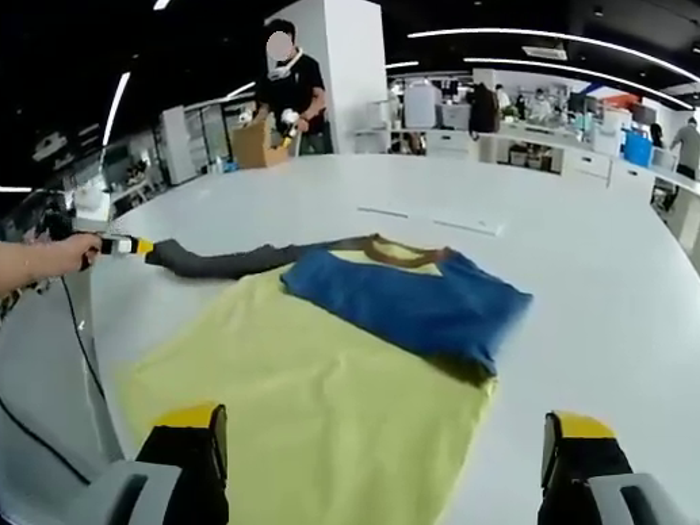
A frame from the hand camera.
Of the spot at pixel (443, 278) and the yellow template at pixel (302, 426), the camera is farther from the spot at pixel (443, 278).
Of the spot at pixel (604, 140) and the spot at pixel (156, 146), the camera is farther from the spot at pixel (156, 146).
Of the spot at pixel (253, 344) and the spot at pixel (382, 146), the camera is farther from the spot at pixel (382, 146).
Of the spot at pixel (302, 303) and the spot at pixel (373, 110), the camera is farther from the spot at pixel (373, 110).
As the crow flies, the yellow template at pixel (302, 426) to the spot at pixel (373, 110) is 292.1 cm.
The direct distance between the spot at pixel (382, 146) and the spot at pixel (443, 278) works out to 285.1 cm.
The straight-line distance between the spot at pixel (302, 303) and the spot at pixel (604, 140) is 235.3 cm.
